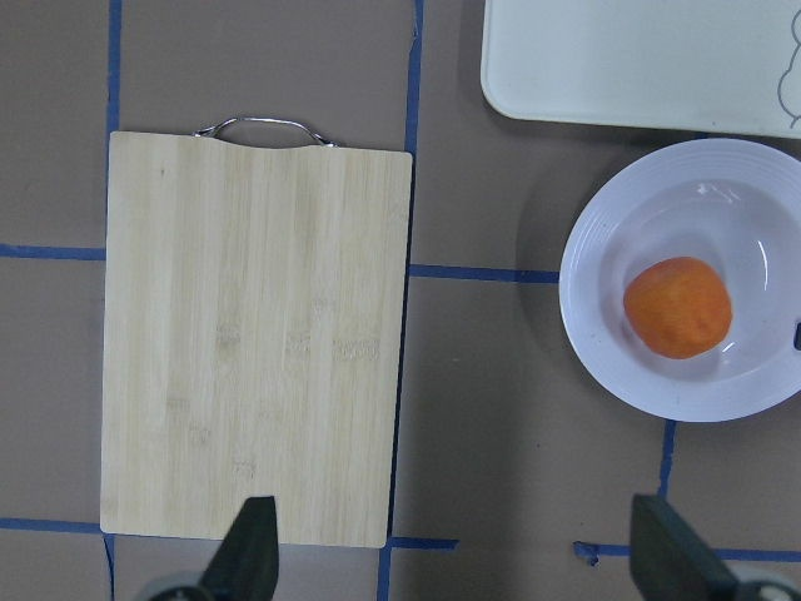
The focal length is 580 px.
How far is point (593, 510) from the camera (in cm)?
50.8
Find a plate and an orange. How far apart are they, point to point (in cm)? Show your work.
Plate: at (716, 200), depth ≈ 46.6 cm
Orange: at (677, 303), depth ≈ 45.1 cm
Difference in the image plane ≈ 9.1 cm
Depth difference = 46.6 - 45.1 = 1.5 cm
Straight-line distance = sqrt(difference in the image plane^2 + depth difference^2) = sqrt(9.1^2 + 1.5^2) = 9.2 cm
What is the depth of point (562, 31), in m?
0.464
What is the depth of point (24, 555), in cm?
49.8
